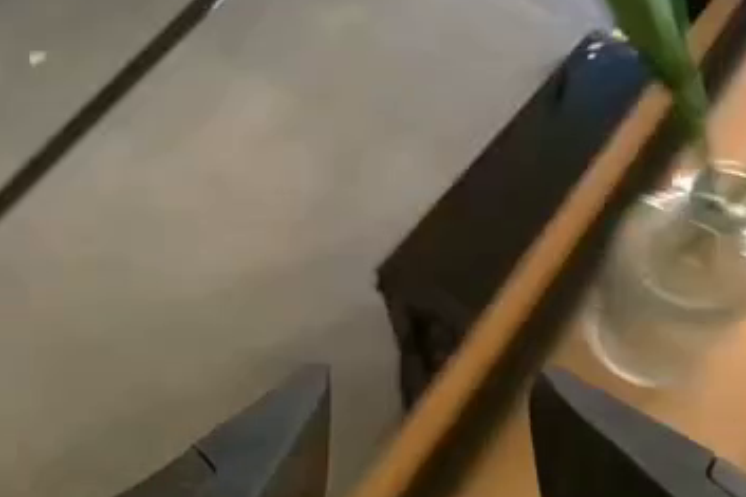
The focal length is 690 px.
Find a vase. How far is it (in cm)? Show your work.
Location: (689, 273)
Edges: (624, 217), (735, 325)
Apparent size = √((735 − 624)² + (325 − 217)²) = 155 px
Actual size ≈ 6.3 cm
Distance = focal length × actual size / apparent size = 690 × 6.3 / 155 = 28.0 cm
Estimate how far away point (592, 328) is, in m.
0.33
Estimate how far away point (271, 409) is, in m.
0.09
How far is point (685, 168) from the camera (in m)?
0.36
